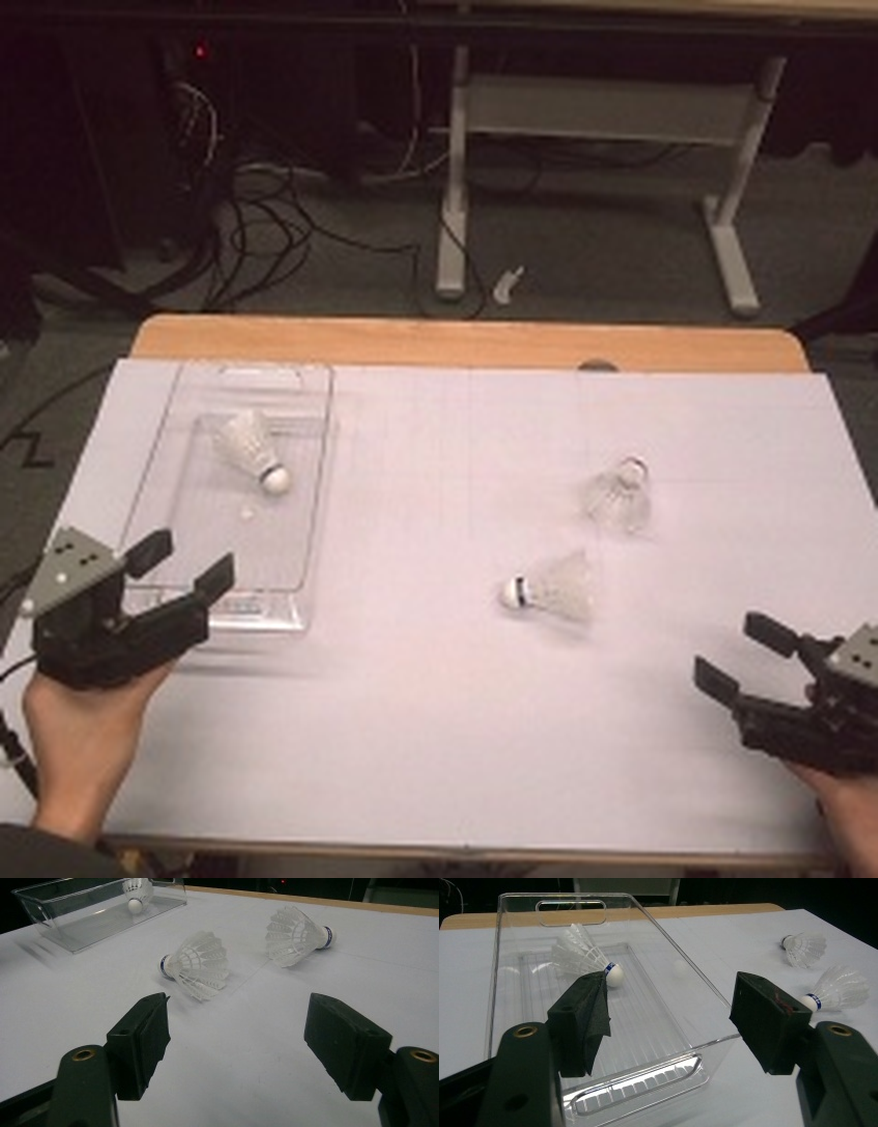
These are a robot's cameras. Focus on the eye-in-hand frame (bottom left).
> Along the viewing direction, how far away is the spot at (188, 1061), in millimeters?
169 millimeters
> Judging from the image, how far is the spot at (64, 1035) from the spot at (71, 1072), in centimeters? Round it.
18 centimeters
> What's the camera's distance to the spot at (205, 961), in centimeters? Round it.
22 centimeters
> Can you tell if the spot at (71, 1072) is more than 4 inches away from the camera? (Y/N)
N
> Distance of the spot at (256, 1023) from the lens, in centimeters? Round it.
19 centimeters
